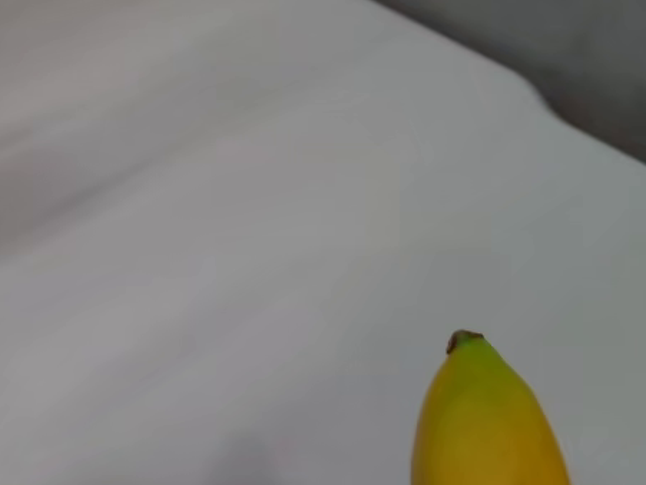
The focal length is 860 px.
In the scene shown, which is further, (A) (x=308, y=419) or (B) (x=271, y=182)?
(B) (x=271, y=182)

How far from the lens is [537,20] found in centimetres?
57.9

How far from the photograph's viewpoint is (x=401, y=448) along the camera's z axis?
370 mm

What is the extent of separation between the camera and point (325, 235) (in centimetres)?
46.1

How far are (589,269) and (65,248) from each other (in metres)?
0.274

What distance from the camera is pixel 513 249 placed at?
1.523 ft

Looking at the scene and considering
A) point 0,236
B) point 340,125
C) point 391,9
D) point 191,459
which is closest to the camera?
point 191,459

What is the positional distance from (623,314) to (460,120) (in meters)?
0.164

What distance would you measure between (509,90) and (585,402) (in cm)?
24.4

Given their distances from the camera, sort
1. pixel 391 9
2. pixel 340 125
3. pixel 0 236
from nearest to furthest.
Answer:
pixel 0 236 < pixel 340 125 < pixel 391 9

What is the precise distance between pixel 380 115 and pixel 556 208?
0.406 feet

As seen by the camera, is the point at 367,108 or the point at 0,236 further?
the point at 367,108

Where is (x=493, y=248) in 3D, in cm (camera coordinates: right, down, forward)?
(9.1, 0.3, 46.3)

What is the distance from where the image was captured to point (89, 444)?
364 mm

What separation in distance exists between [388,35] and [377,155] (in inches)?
5.47

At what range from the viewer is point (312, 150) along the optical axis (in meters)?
0.512

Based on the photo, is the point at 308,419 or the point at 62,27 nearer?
the point at 308,419

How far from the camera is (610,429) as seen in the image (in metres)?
0.392

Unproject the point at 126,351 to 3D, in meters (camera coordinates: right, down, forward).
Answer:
(-0.090, 0.050, 0.398)

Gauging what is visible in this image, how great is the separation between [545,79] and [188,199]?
0.273m

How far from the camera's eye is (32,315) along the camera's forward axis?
41.1 centimetres

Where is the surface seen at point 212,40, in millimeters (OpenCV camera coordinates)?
(-76, -139, 595)

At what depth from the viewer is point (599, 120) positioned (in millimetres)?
583
